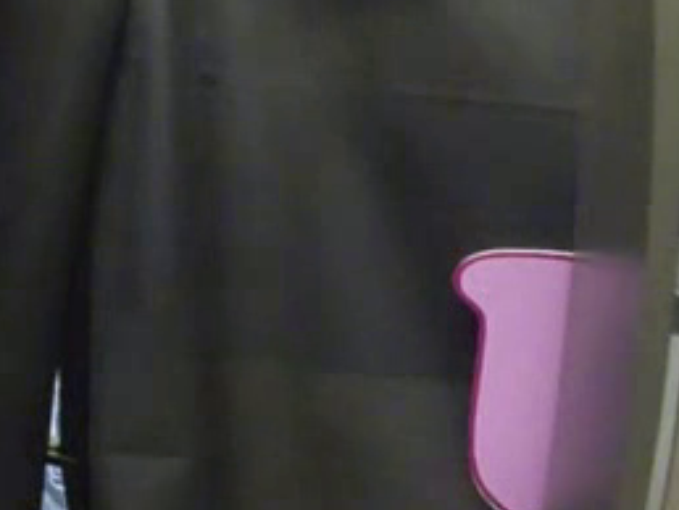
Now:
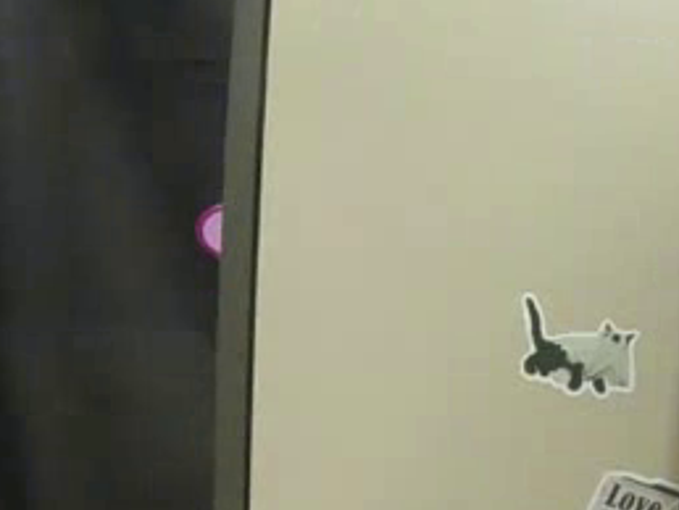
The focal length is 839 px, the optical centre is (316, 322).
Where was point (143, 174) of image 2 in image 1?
[390, 214]
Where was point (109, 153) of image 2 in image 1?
[357, 191]
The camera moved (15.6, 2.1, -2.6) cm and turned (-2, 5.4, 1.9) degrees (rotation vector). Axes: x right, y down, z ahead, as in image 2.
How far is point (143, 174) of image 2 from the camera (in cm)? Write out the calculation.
Same point in image 1: (390, 214)
Lens distortion: too large to triangulate
Depth: about 76.0 cm
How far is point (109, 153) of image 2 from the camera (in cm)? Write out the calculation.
Same point in image 1: (357, 191)
Lens distortion: too large to triangulate
Depth: about 75.7 cm
